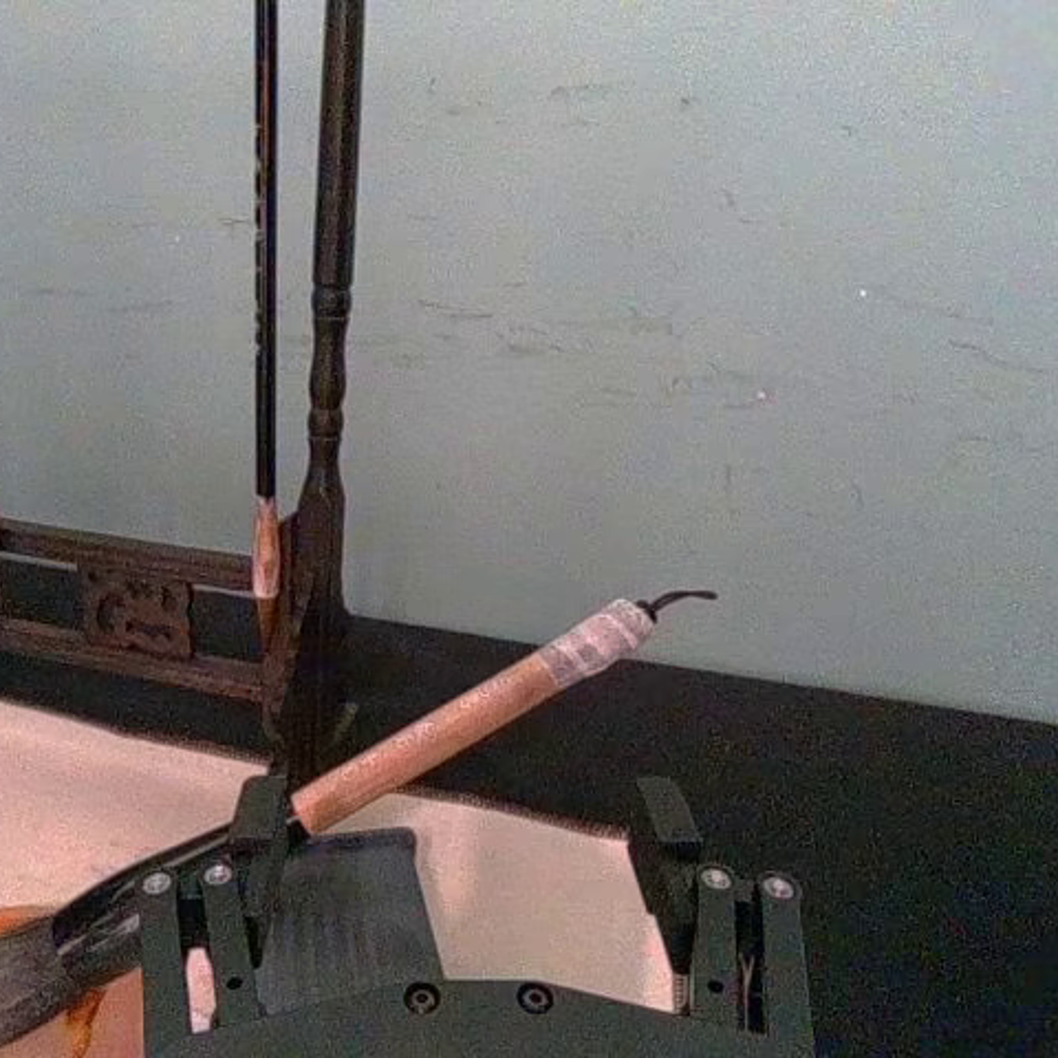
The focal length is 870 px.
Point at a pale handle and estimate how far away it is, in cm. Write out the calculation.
Position in the image: (613, 629)
Opposite edges: (299, 819), (644, 614)
Span in pixels = sqrt((644 - 299)**2 + (819 - 614)**2) = 401 px
Actual span ~ 11.4 cm
Depth = focal length * actual span / span in pixels = 870 * 11.4 / 401 = 24.7 cm
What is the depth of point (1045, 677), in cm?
44.0
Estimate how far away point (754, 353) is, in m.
0.42
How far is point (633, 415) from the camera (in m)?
0.45
